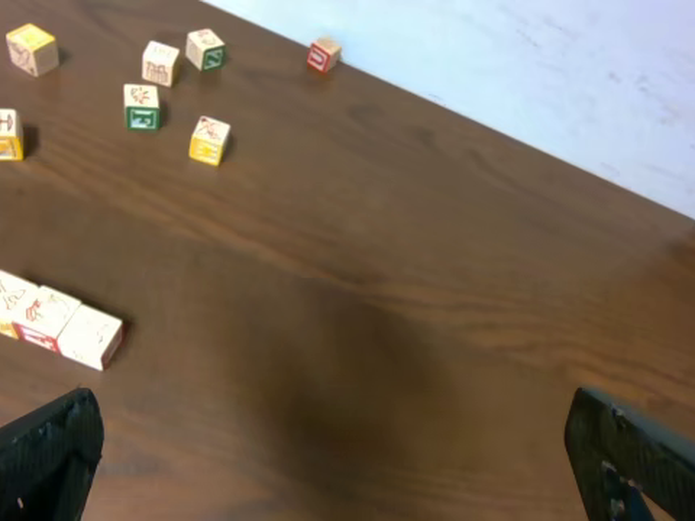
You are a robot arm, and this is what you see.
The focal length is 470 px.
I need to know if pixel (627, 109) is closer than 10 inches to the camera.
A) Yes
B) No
B
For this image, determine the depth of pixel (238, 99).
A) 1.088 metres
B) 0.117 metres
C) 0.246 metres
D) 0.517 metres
D
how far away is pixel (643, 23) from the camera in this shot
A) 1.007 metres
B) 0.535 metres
B
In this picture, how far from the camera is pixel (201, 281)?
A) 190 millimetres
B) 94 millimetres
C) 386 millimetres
C
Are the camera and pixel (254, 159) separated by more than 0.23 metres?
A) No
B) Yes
B
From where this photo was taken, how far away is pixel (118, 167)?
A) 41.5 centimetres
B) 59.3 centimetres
A
